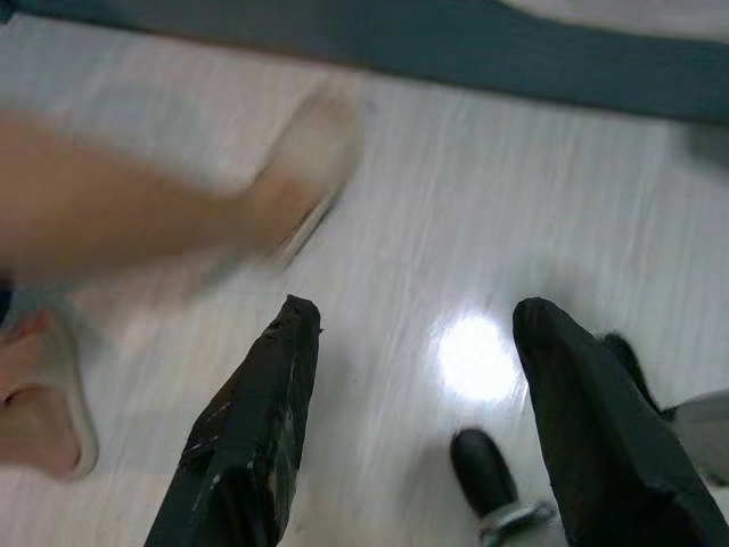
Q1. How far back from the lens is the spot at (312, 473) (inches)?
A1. 23.7in, roughly.

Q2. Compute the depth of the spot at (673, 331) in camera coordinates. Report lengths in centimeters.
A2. It's about 58.7cm away.

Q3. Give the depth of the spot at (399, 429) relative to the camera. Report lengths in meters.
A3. Looks like 0.603m.

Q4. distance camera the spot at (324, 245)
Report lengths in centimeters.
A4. It's about 65.6cm away.

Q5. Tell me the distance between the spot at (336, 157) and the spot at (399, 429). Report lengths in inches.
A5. I'd say 15.1in.

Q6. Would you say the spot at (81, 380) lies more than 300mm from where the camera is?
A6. yep

